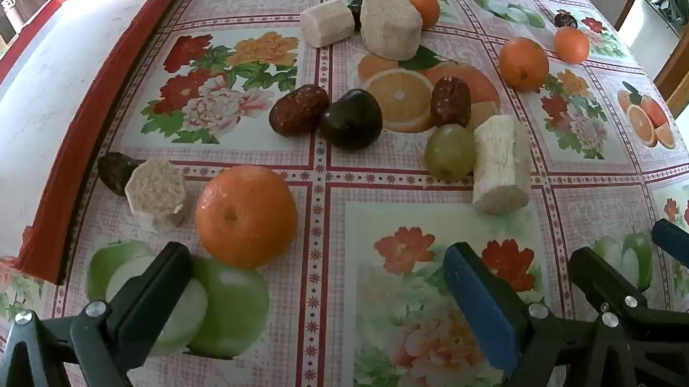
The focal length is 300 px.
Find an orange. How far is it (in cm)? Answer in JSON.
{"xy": [246, 212], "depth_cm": 9.1}
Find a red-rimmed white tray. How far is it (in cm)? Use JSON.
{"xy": [66, 95], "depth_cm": 16.2}
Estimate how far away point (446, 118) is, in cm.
13.5
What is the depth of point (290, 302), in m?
0.103
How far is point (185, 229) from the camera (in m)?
0.117
